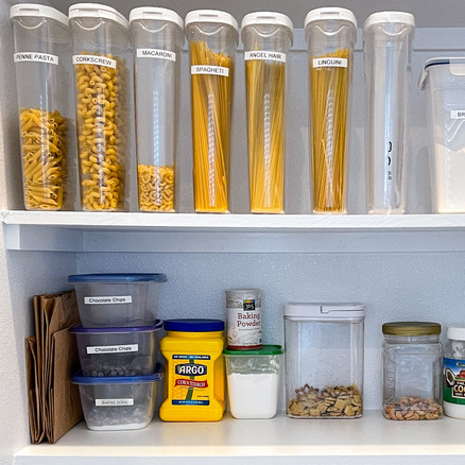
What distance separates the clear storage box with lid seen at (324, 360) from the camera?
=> 163.7 cm
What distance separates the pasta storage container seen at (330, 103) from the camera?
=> 141.6 cm
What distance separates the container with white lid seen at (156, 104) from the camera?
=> 140.0 cm
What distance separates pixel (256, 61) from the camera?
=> 140.8 cm
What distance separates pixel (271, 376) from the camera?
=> 158.6 cm
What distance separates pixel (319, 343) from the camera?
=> 163.6 cm
